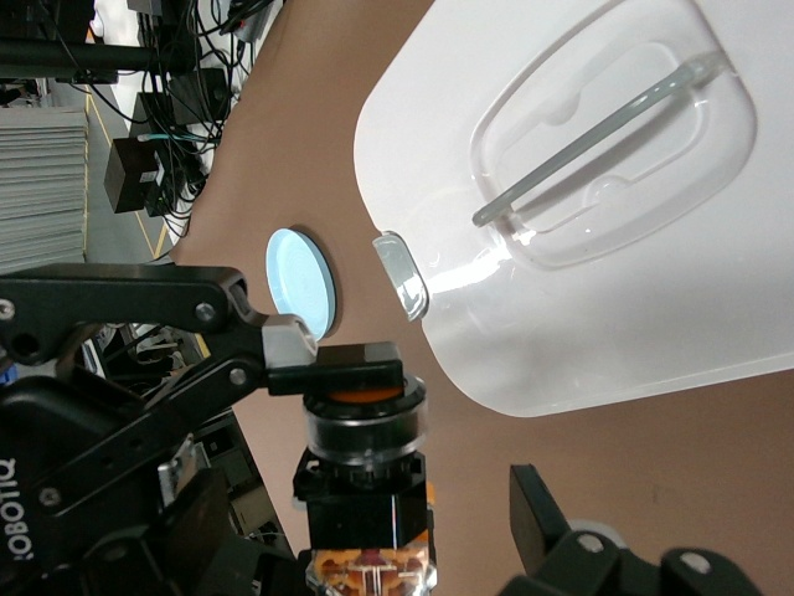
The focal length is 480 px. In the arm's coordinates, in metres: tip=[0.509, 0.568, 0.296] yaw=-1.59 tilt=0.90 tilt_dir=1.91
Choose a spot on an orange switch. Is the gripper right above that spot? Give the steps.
Orange switch: at (366, 428)
Where the gripper would land: (588, 341)
Offset right in the image ≈ -0.016 m
Offset up in the image ≈ 0.005 m, after correcting for the viewing angle (in raw pixels, the point is below the landing spot)
Image right, in the arm's axes = (cos(yaw), sin(yaw)) = (cos(-1.59), sin(-1.59)) = (-0.019, -1.000)
Image up, in the arm's axes = (-sin(yaw), cos(yaw)) = (1.000, -0.019)
Move = offset right · image right + offset up · image up = -0.016 · (-0.019, -1.000) + 0.005 · (1.000, -0.019) = (0.005, 0.016) m
Target = tip + move = (0.509, 0.568) + (0.005, 0.016) = (0.514, 0.584) m
Length of the move = √(0.005² + 0.016²) = 0.017 m
Lined up (within 0.02 m)? 0.017 < 0.02, so yes
